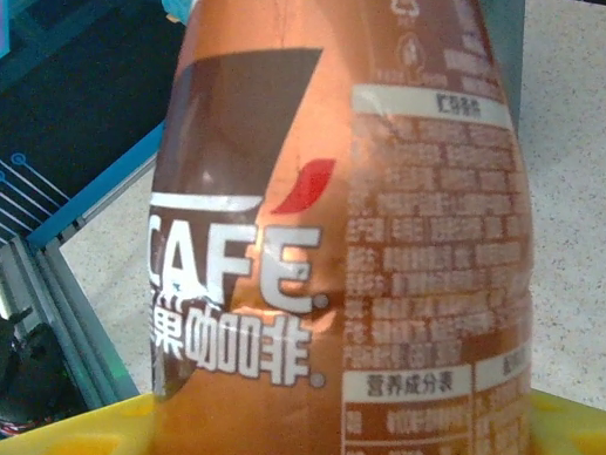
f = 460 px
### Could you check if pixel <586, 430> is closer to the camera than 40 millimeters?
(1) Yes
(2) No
2

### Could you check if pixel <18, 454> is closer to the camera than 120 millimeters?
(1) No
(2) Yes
2

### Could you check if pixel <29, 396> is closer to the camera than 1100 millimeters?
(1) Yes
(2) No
1

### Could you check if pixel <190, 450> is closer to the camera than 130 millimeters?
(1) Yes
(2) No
1

